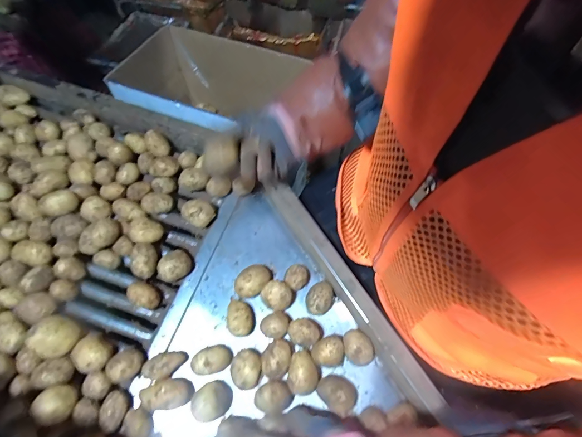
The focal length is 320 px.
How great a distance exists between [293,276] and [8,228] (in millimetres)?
449

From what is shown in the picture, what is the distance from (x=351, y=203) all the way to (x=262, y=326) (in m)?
0.229

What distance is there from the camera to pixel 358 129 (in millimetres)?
416

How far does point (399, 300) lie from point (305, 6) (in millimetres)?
1669

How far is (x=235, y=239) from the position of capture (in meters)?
0.549

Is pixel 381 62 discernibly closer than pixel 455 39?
No

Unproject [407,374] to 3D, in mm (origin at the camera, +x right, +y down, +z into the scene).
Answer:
(151, 201, 411)

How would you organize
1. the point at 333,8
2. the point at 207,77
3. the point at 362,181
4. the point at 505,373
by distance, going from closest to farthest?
1. the point at 505,373
2. the point at 362,181
3. the point at 207,77
4. the point at 333,8

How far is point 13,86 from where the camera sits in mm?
608

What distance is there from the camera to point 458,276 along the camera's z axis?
241 millimetres

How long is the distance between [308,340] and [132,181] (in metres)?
0.403

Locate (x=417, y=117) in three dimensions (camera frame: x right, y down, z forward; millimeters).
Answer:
(88, -69, 219)

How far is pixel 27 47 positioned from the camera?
0.719 metres

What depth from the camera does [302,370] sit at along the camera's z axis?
0.424 m

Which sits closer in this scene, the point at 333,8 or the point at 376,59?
the point at 376,59

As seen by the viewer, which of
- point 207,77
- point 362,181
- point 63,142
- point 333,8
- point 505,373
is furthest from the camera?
point 333,8

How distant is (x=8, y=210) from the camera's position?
0.507 metres

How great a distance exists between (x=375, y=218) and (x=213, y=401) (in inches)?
12.27

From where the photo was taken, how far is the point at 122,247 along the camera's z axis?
19.87 inches

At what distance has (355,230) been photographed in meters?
0.489

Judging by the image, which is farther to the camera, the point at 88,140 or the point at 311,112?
the point at 88,140

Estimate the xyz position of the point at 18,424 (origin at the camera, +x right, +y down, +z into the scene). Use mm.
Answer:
(-320, 242, 374)

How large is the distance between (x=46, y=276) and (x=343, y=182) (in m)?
0.474
